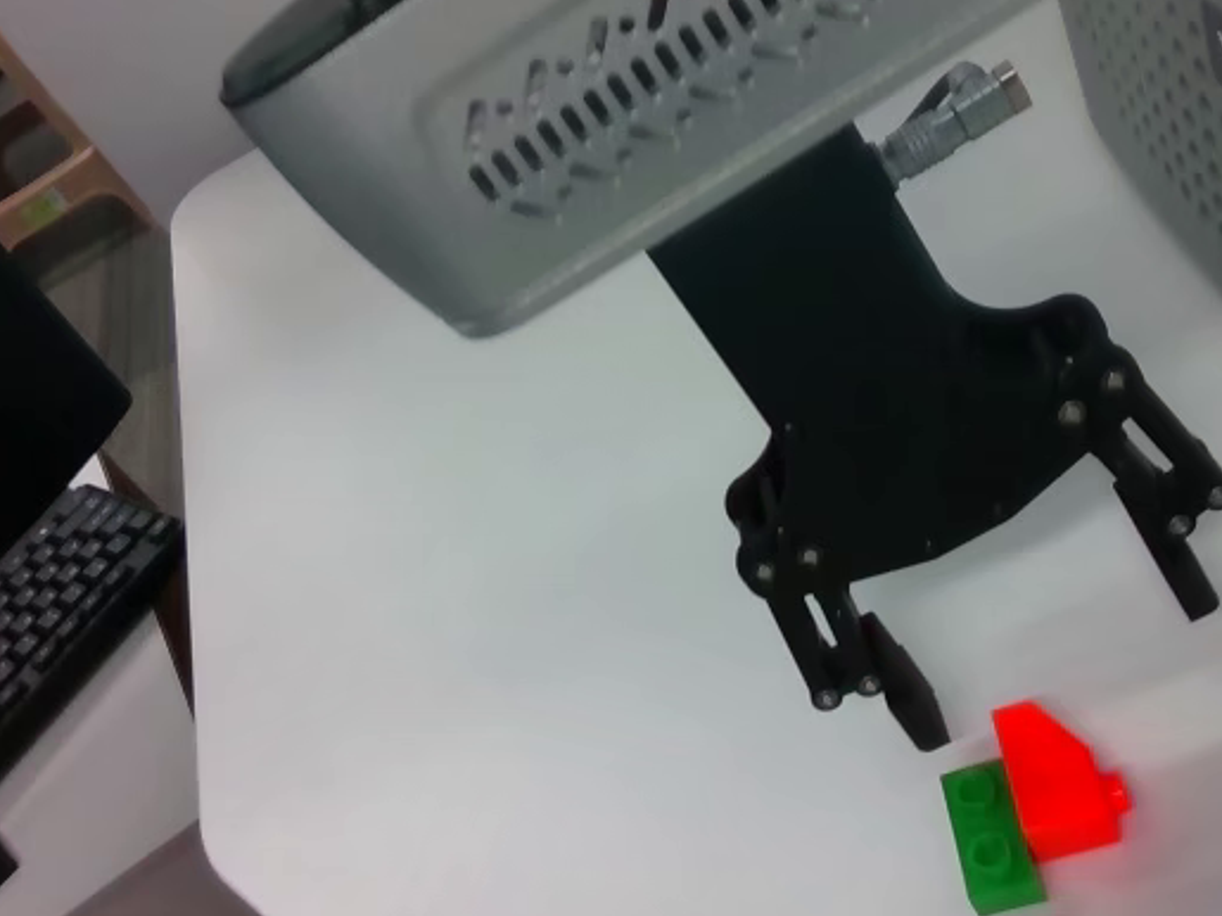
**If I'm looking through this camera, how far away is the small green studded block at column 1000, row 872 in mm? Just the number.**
309

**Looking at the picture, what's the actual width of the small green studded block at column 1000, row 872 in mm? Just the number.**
14

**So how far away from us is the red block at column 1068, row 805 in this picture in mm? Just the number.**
311

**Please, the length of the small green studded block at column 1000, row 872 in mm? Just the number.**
31

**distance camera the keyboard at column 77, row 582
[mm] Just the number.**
829

